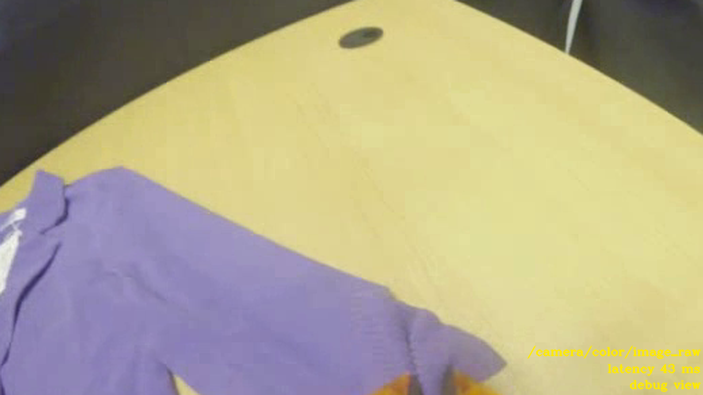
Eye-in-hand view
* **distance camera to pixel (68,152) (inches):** 20.5
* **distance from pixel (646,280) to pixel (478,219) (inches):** 4.4
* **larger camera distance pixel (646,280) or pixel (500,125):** pixel (500,125)
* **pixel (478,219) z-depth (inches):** 10.2
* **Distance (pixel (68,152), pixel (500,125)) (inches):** 22.1
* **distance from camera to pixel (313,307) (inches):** 9.5
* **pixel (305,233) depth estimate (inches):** 11.6
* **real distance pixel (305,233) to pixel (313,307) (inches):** 2.7
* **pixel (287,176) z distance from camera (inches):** 13.4
